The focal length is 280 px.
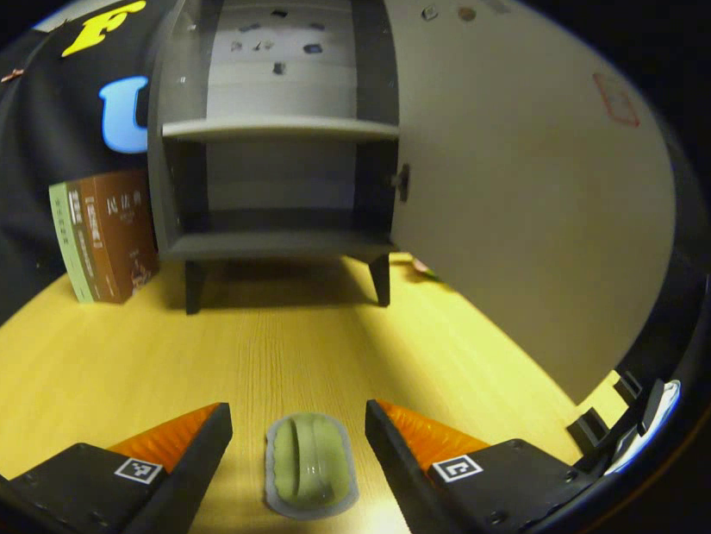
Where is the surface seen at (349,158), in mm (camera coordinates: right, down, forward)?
(-3, -280, 585)

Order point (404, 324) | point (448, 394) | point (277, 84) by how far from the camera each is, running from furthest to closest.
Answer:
point (277, 84)
point (404, 324)
point (448, 394)

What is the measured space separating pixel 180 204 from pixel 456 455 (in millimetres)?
466

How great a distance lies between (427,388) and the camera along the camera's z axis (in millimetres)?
299

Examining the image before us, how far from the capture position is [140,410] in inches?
7.41

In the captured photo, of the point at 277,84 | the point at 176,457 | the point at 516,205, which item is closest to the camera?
the point at 176,457

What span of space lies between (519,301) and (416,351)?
0.670 feet

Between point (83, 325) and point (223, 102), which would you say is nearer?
point (83, 325)

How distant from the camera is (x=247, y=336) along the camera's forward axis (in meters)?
0.349

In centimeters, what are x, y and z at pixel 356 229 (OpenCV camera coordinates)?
(0.3, -7.2, 47.3)

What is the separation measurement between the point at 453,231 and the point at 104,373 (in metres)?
0.461

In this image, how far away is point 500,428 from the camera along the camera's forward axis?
0.783 feet

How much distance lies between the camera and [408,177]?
1.161 ft

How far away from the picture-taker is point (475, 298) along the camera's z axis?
0.249 metres

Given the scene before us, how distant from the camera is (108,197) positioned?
304mm

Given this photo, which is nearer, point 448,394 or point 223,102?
point 448,394

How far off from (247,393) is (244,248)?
215mm

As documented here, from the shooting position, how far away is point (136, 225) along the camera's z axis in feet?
1.302

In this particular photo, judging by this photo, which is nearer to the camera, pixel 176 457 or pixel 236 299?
pixel 176 457

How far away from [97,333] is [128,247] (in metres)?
0.195

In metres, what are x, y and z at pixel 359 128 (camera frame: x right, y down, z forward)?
(0.016, -0.220, 0.345)

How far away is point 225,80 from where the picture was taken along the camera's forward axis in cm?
46.0
